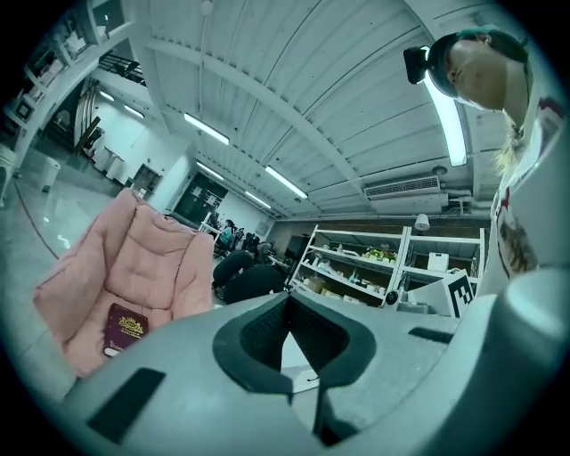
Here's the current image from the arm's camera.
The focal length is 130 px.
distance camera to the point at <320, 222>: 436.6 centimeters
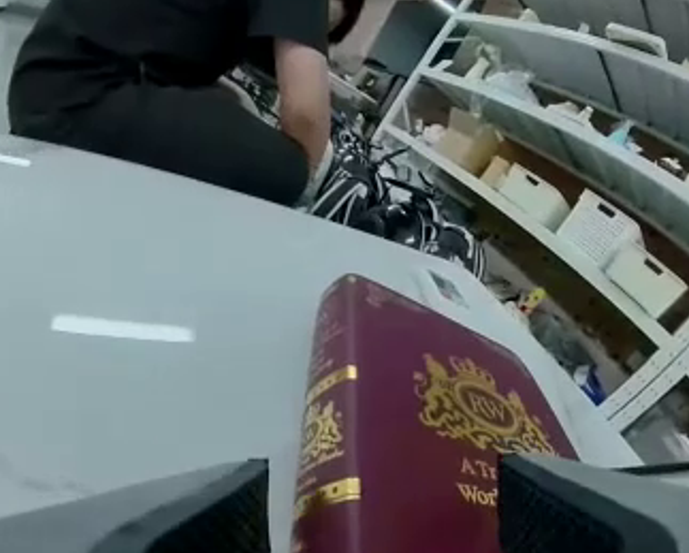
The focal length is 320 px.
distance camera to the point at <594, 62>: 111.7 centimeters
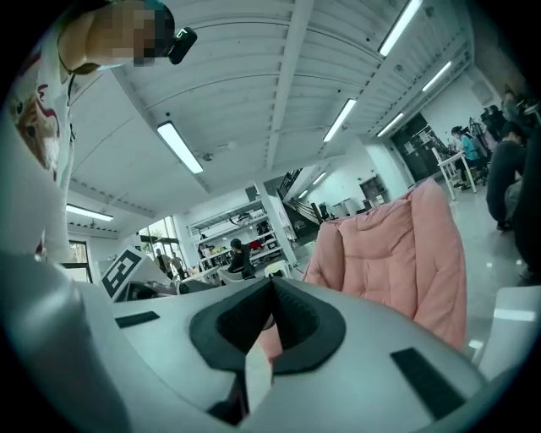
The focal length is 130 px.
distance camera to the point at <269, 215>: 347.6 centimeters
